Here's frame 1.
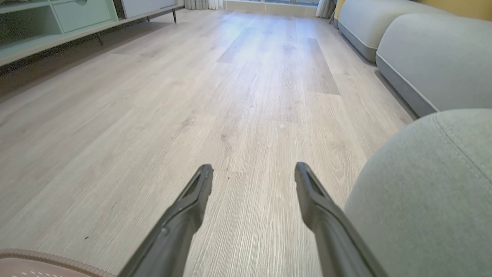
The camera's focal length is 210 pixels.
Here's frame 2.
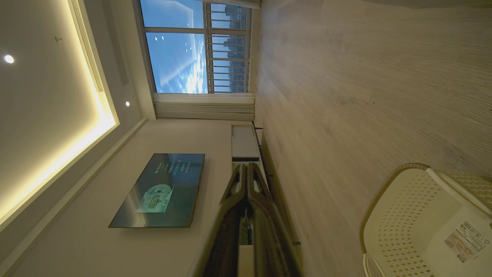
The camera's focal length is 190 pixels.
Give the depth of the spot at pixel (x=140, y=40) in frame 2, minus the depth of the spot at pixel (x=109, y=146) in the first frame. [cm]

294.8

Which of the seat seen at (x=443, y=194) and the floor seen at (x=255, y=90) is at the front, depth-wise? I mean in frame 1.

seat

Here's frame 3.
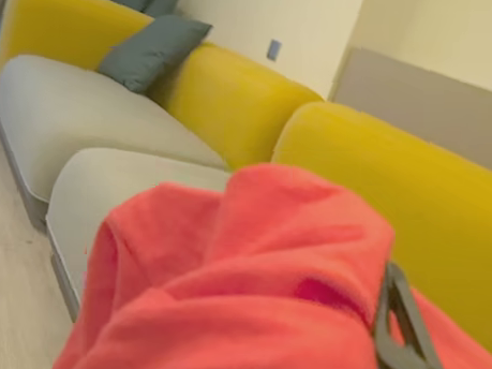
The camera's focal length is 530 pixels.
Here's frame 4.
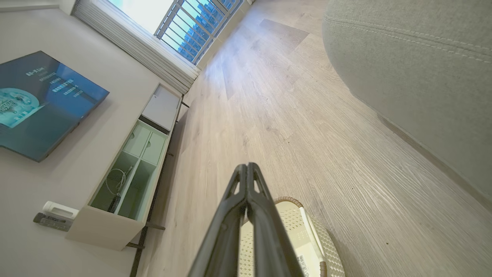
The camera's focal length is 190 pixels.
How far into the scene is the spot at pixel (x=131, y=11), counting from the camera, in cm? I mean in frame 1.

156.1

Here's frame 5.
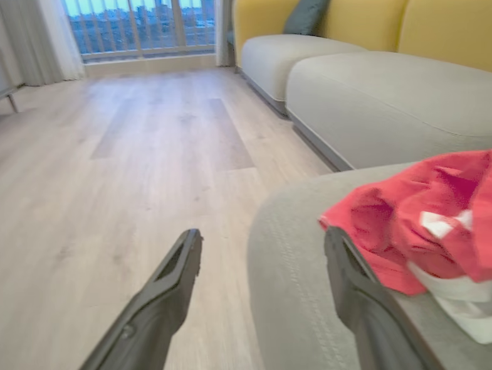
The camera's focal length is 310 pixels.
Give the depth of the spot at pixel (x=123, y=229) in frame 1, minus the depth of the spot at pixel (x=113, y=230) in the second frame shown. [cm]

-127.8

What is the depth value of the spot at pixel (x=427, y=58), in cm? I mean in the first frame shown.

81.9

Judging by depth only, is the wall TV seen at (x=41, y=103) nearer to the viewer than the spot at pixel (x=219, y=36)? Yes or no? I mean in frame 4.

yes

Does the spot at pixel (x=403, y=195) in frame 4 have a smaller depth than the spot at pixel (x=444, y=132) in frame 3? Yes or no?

yes

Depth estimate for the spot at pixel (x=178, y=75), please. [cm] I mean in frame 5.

333.8

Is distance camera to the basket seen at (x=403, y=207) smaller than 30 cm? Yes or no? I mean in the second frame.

no

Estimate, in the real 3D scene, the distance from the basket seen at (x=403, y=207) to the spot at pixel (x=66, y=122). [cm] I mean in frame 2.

368.3

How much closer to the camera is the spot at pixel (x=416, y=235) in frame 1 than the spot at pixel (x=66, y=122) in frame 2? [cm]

243.8

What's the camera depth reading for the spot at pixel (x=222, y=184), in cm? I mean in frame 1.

59.7

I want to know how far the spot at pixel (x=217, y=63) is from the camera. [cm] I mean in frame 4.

293.7

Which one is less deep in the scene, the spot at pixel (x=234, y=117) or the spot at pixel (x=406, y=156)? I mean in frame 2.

spot at pixel (x=406, y=156)

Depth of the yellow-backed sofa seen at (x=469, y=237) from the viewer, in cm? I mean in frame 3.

110.0

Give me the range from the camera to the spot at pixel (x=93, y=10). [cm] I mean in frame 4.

300.5

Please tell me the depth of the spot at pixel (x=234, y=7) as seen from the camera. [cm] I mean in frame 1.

328.0

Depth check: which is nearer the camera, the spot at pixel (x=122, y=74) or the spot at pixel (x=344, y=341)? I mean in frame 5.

spot at pixel (x=344, y=341)

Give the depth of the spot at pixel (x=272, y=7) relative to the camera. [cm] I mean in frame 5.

266.2

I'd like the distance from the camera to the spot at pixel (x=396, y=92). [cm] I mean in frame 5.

90.3

